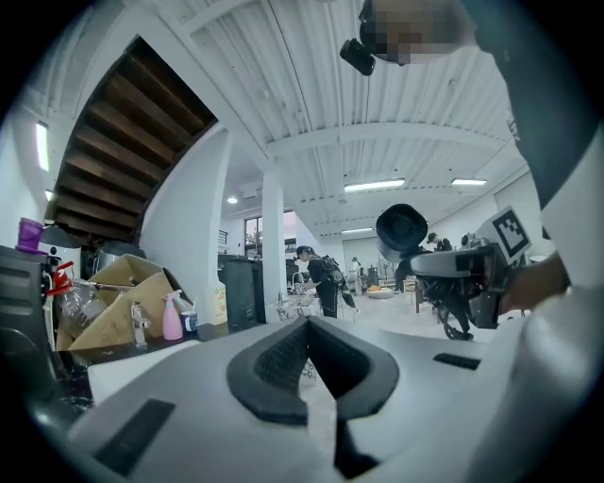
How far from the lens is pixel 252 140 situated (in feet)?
4.599

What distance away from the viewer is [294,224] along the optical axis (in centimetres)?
505.0

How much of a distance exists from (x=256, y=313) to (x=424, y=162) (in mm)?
3827

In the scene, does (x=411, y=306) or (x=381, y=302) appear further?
(x=381, y=302)

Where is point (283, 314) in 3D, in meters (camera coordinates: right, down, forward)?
(-0.183, 0.636, 1.195)

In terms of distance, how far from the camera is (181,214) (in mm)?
1168

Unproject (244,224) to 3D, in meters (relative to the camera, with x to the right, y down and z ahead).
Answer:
(-2.530, -0.857, 5.807)

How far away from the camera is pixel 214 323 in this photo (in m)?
0.625

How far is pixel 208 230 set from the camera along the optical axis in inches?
40.07

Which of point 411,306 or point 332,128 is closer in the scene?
point 332,128

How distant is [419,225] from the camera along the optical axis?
0.186 meters

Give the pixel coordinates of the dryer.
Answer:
[401,229]

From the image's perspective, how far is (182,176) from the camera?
4.310 feet

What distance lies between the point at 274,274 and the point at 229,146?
156.4cm

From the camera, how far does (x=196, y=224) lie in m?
1.069

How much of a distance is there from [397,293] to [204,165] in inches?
235.20

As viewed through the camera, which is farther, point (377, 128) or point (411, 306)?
point (411, 306)

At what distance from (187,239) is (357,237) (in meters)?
4.377
